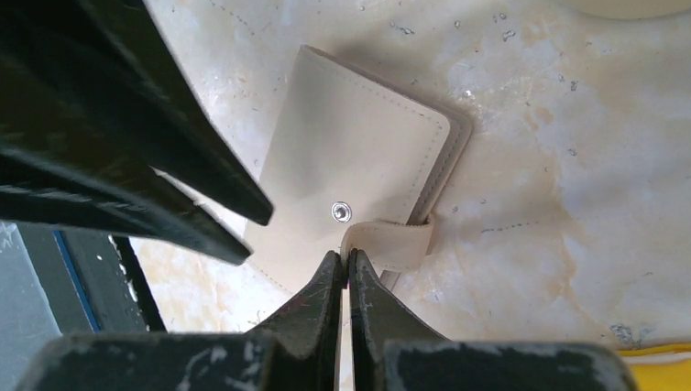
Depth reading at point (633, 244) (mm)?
130 mm.

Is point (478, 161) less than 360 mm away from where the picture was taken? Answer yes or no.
Yes.

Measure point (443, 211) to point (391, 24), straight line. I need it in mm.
78 mm.

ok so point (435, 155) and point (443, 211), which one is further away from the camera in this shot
Point (443, 211).

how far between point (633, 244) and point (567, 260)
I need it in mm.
21 mm.

